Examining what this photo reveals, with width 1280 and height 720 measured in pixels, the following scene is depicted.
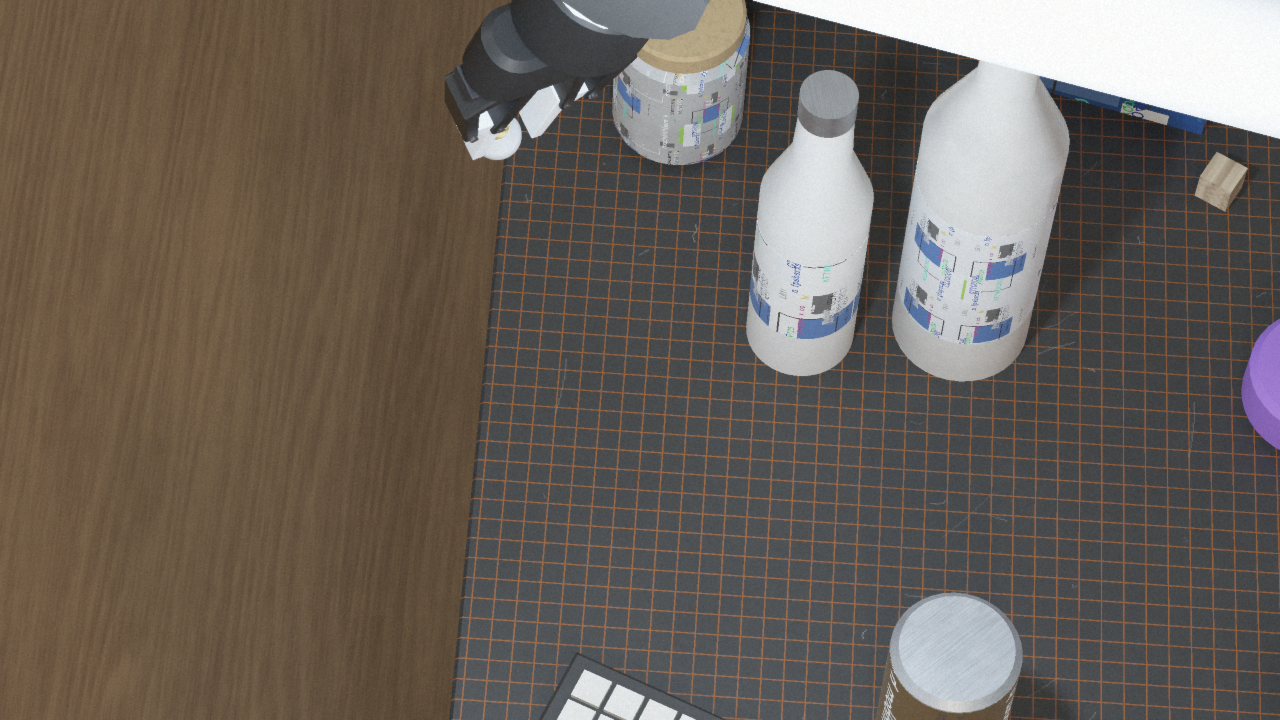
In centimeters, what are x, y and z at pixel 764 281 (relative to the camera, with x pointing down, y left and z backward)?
(-4.2, -6.7, -202.5)

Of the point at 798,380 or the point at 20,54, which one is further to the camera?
the point at 20,54

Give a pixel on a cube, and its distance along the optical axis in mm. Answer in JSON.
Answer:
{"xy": [1221, 181], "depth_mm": 2136}

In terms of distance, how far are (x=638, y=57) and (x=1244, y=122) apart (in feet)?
1.838

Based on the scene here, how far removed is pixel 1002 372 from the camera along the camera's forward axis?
82.34 inches

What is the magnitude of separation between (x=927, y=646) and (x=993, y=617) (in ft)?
0.123

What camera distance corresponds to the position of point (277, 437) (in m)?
3.118

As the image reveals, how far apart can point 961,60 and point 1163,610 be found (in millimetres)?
368

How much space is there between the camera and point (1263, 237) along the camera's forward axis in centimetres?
214.1

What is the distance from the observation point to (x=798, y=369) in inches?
81.91

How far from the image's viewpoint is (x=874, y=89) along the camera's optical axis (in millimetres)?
2185

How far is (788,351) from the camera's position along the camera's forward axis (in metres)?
2.066

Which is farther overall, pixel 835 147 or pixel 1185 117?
pixel 1185 117

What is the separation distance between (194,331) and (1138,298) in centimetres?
123.6

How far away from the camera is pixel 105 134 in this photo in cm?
326.5

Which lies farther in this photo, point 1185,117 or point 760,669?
point 1185,117

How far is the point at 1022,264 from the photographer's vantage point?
6.540ft

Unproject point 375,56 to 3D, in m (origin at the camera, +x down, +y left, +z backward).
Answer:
(-0.267, 0.232, -3.314)
